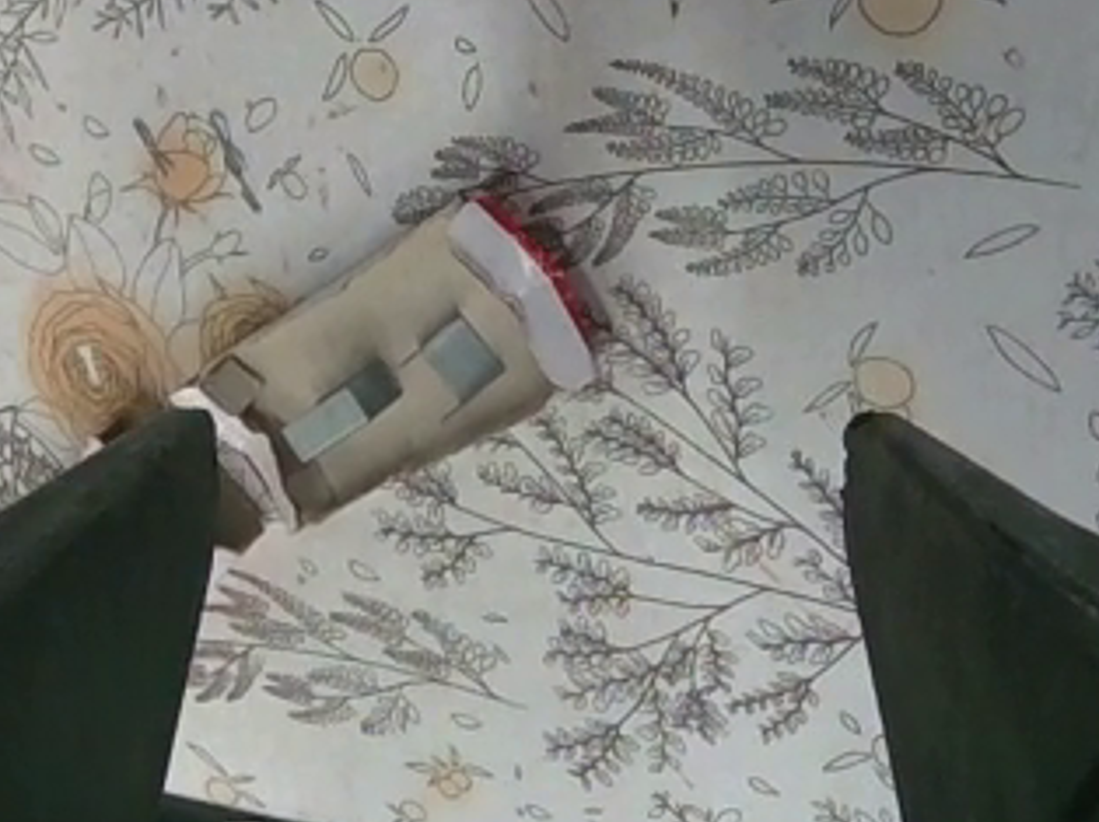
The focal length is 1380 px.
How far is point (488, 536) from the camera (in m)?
0.259
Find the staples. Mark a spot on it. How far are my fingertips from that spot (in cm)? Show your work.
Where the fingertips would meet: at (527, 446), depth ≈ 14.9 cm
Staples: at (418, 358), depth ≈ 24.5 cm
Forward = object depth - fingertip depth = 24.5 - 14.9 = 9.6 cm
Right of the fingertips ≈ -2.0 cm
Down from the fingertips ≈ -0.4 cm
Straight-line distance = √(forward² + right² + down²) = √(9.6² + (-2.0)² + (-0.4)²) = 9.8 cm
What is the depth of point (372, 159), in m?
0.241
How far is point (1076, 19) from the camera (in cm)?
18.7
